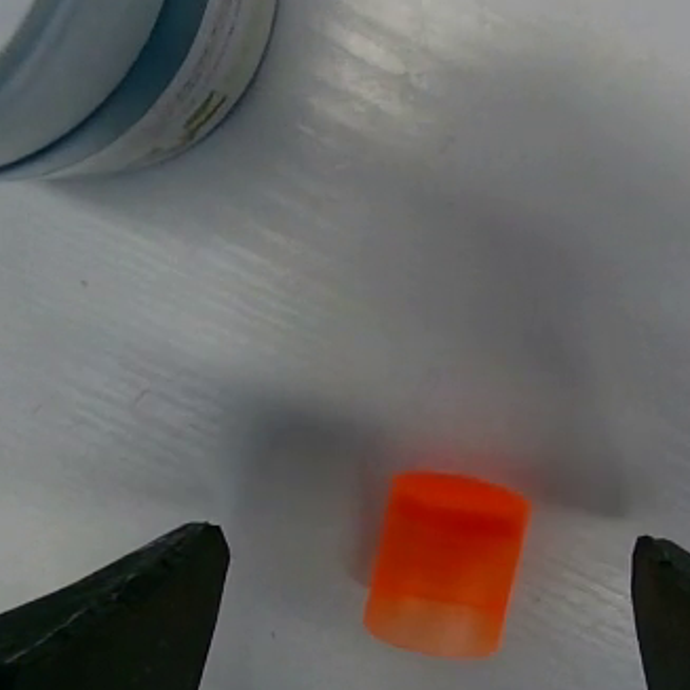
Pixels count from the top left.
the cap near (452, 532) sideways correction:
0.2 inches to the right
